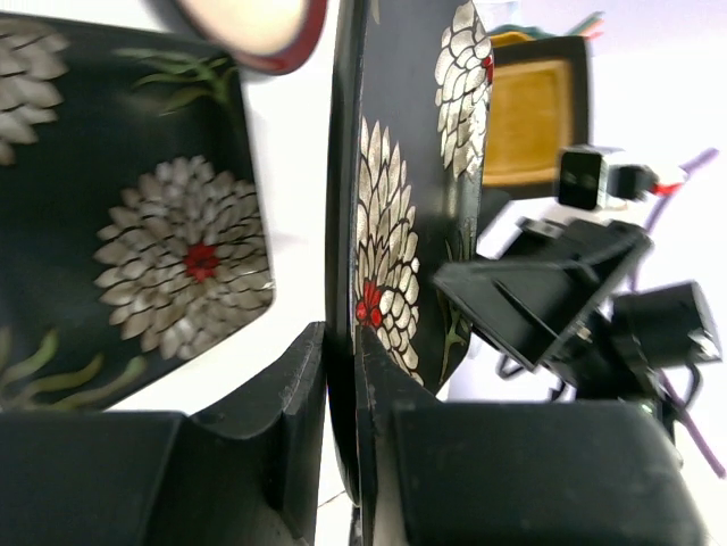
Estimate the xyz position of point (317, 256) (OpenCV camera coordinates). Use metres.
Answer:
(-0.041, -0.024, 0.442)

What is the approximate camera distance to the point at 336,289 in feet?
0.388

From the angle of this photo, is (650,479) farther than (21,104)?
No

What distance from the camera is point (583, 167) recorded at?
1.002 ft

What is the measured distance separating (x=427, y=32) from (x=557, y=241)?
6.35 inches

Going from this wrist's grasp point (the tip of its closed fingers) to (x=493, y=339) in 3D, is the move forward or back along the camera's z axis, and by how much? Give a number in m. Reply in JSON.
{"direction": "forward", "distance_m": 0.090}

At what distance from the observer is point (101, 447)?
3.2 cm

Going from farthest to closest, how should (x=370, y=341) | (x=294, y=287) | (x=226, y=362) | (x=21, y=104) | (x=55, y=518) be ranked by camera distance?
(x=294, y=287) > (x=226, y=362) > (x=21, y=104) > (x=370, y=341) > (x=55, y=518)

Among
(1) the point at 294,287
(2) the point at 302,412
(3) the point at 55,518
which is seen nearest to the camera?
(3) the point at 55,518

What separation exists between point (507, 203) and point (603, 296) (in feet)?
0.402

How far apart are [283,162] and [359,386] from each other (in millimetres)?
328

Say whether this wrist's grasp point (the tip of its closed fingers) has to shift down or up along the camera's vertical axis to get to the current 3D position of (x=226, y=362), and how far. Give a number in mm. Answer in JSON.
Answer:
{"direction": "down", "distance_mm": 47}

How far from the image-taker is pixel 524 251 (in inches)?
12.60

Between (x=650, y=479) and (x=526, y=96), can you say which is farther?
(x=526, y=96)

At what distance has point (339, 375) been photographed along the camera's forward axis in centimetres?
12.0

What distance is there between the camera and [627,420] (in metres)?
0.034

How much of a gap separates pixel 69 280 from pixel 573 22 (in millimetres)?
817

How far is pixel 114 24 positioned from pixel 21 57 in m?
0.068

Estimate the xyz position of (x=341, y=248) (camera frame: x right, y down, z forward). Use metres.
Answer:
(-0.005, -0.008, 0.117)

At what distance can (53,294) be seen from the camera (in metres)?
0.225

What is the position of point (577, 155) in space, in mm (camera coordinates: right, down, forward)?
(153, -88, 309)

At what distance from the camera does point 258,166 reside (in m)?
0.360

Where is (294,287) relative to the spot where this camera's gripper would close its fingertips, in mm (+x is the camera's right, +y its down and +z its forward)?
(-54, -10, 265)

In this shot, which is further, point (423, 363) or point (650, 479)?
point (423, 363)

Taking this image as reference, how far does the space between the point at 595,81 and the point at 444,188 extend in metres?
0.788

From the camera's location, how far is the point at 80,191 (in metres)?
0.234

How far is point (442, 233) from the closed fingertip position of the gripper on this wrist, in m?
0.108
